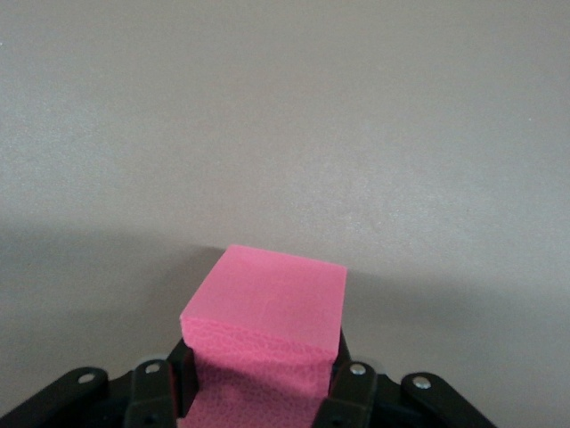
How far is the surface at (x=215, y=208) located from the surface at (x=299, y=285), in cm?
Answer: 8.3 cm
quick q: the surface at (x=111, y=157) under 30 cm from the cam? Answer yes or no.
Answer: yes
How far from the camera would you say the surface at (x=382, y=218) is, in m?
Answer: 0.228 m
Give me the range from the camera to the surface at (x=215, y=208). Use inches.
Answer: 8.3 in
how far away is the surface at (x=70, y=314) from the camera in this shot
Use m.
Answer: 0.196 m
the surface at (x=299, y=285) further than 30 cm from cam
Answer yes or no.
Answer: no
